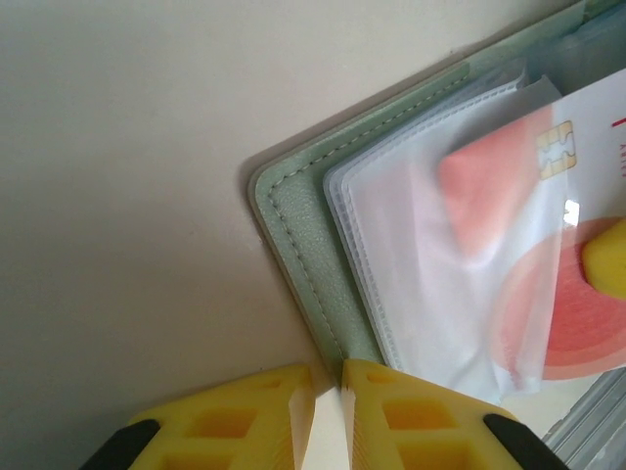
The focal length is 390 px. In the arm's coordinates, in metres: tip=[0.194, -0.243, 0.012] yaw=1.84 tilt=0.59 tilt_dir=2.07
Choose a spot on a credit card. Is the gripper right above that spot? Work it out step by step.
Credit card: at (587, 333)
Where the gripper would land: (319, 377)
Error right in the picture ≈ 0.078 m
Error up in the picture ≈ -0.003 m
Picture right, in the arm's axes = (cos(yaw), sin(yaw)) = (cos(1.84), sin(1.84)) = (-0.266, 0.964)
Picture up, in the arm's axes = (-sin(yaw), cos(yaw)) = (-0.964, -0.266)
Move = error right * picture right + error up * picture up = 0.078 * (-0.266, 0.964) + (-0.003) * (-0.964, -0.266) = (-0.018, 0.076) m
Goal = tip + move = (0.194, -0.243) + (-0.018, 0.076) = (0.176, -0.167) m
Length of the move = sqrt((-0.018)^2 + 0.076^2) = 0.078 m
Lined up (within 0.02 m)? 0.078 >= 0.02, so no
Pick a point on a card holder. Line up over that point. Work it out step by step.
Card holder: at (303, 235)
Where the gripper would land: (319, 377)
Error right in the picture ≈ -0.005 m
Error up in the picture ≈ 0.039 m
Picture right, in the arm's axes = (cos(yaw), sin(yaw)) = (cos(1.84), sin(1.84)) = (-0.266, 0.964)
Picture up, in the arm's axes = (-sin(yaw), cos(yaw)) = (-0.964, -0.266)
Move = error right * picture right + error up * picture up = -0.005 * (-0.266, 0.964) + 0.039 * (-0.964, -0.266) = (-0.036, -0.015) m
Goal = tip + move = (0.194, -0.243) + (-0.036, -0.015) = (0.158, -0.258) m
Length of the move = sqrt((-0.036)^2 + (-0.015)^2) = 0.039 m
Lined up before the move (within 0.02 m)? 0.039 >= 0.02, so no
